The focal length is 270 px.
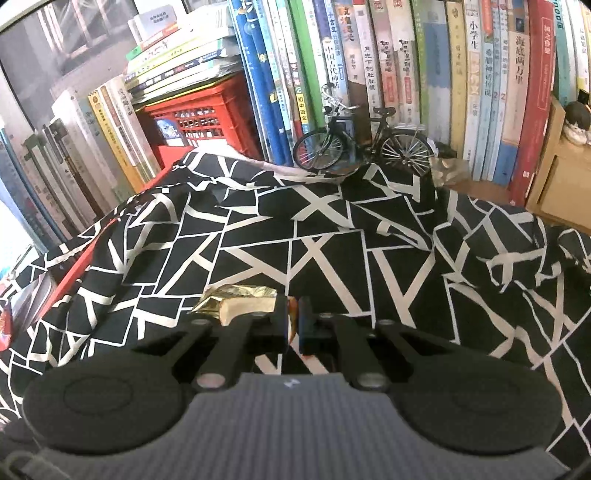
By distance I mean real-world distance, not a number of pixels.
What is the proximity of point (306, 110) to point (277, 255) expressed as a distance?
185mm

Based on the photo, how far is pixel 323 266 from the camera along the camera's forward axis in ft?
0.832

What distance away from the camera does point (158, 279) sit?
29.1 centimetres

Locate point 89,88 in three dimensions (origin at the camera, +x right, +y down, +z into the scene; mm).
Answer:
(-451, -326, 423)

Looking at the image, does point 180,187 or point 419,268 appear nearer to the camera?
point 419,268

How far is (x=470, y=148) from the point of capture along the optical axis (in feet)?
0.890

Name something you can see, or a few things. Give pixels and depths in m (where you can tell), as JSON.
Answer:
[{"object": "wooden box", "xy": [554, 177]}, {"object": "model bicycle", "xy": [362, 148], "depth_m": 0.322}, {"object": "crumpled gold foil wrapper", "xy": [236, 295]}, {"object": "red crate", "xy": [200, 122], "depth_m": 0.381}]

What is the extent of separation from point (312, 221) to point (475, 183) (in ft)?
0.688

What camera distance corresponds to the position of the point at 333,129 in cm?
31.9

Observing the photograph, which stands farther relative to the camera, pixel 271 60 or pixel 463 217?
pixel 271 60

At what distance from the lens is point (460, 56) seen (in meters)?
0.205

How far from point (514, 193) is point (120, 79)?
23.48 inches

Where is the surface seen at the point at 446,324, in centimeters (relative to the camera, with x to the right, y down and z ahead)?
(12.1, 7.1, 18.5)

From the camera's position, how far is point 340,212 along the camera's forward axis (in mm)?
269

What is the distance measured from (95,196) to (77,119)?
13.6cm

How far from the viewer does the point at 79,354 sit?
23.4 centimetres

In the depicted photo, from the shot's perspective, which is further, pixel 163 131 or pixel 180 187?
pixel 163 131

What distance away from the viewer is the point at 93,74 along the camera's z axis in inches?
16.39
